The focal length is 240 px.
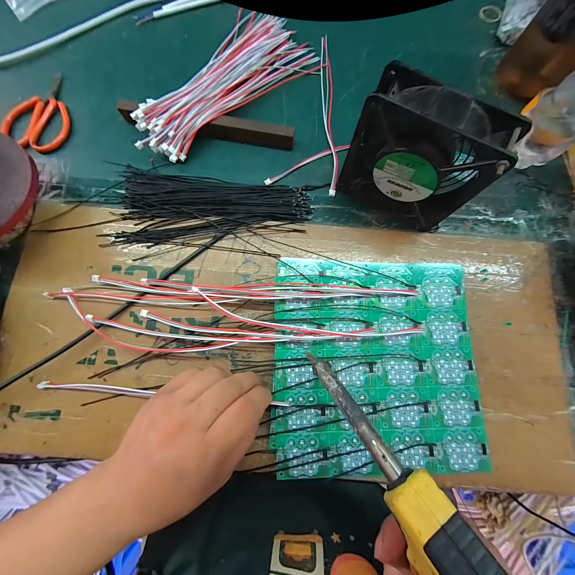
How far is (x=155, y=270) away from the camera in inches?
10.60

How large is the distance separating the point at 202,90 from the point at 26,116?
9.10 inches

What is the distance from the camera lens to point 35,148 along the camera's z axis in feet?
0.98

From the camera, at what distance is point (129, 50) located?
0.34 m

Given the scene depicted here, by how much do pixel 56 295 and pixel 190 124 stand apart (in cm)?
24.4

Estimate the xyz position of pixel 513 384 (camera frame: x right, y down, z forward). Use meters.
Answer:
(0.235, 0.101, 0.252)

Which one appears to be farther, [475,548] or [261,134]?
[261,134]

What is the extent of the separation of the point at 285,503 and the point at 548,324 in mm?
342

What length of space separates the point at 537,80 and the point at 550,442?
0.43 m

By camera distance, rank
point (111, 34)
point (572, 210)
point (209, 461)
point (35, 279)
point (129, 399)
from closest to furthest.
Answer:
1. point (209, 461)
2. point (129, 399)
3. point (35, 279)
4. point (572, 210)
5. point (111, 34)

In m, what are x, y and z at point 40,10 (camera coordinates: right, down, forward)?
(-0.358, -0.402, 0.352)

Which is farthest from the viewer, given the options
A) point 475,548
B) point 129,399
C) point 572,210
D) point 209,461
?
point 572,210

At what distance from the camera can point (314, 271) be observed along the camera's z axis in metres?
0.26

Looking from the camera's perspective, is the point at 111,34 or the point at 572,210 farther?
the point at 111,34

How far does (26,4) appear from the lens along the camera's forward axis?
0.35m

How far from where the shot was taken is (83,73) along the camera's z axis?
329 mm

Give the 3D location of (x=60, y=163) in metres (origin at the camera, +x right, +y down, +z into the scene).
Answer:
(-0.284, -0.156, 0.304)

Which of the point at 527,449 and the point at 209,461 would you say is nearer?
the point at 209,461

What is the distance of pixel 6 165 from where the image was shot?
0.801 ft

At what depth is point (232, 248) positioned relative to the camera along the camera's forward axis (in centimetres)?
27.8

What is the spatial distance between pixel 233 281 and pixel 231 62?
0.987ft

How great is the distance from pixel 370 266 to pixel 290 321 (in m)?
0.11

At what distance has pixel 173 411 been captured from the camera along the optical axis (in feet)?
0.56
